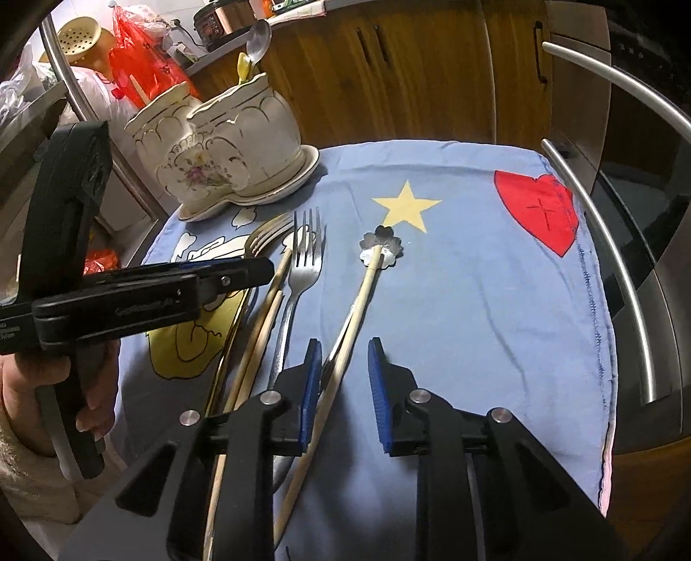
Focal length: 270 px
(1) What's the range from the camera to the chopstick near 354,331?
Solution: 14.0 centimeters
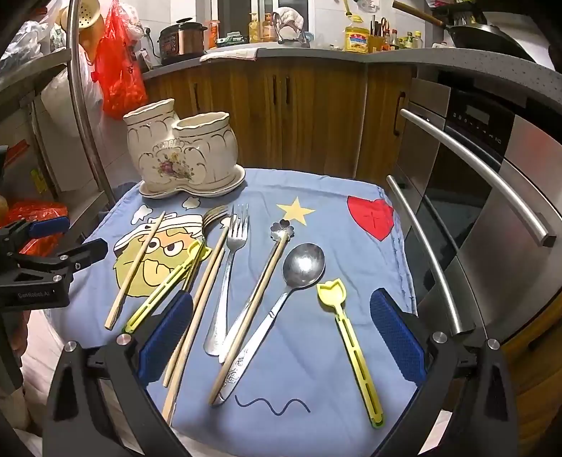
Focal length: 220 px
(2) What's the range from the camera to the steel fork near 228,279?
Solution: 21.3 centimeters
